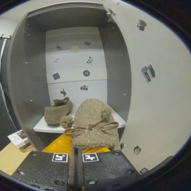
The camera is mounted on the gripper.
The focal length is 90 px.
range to the point at (101, 64) (cm):
48
the point at (135, 129) z-depth (cm):
22
Euclidean distance the point at (135, 129) to the white shelf seen at (46, 127) (cm):
30
viewer distance to the white shelf seen at (46, 127) (cm):
26
the point at (114, 111) z distance from camera (cm):
41
